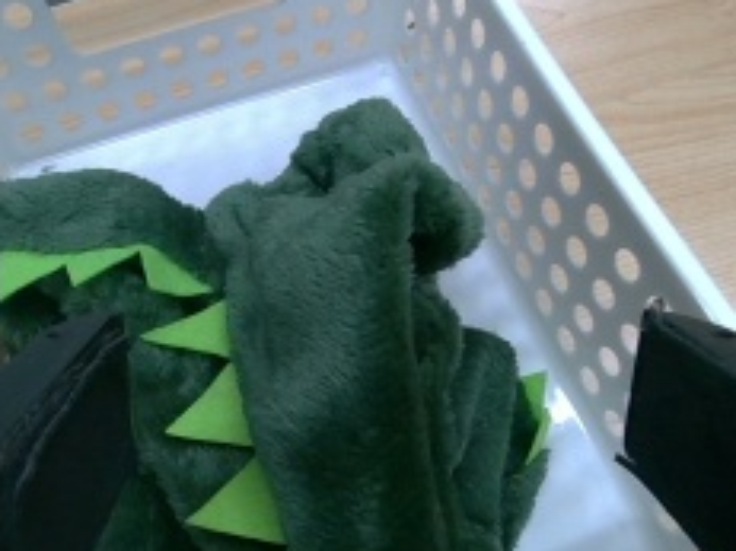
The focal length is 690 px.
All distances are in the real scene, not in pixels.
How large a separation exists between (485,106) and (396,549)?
15.2 centimetres

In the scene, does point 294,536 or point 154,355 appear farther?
point 154,355

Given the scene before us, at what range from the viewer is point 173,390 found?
133mm

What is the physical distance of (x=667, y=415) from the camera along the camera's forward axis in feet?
0.304

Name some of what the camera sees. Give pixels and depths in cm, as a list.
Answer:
- white perforated basket (575,230): 19.3 cm

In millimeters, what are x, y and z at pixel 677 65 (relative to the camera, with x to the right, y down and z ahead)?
(123, -84, 292)

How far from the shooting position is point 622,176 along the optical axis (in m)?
0.171

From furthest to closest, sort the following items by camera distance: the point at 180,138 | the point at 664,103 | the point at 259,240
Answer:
the point at 664,103, the point at 180,138, the point at 259,240

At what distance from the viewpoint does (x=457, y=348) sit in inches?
5.72

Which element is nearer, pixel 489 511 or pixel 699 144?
pixel 489 511

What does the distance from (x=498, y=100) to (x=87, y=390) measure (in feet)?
0.533

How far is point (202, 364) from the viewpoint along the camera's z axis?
0.444 ft

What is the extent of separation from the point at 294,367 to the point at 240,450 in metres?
0.024

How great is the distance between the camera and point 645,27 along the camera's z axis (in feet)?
0.991

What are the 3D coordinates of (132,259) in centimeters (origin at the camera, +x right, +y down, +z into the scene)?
(-5.0, -0.3, 14.3)

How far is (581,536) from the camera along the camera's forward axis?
20.1 centimetres

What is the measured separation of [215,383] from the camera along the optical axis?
0.433 ft
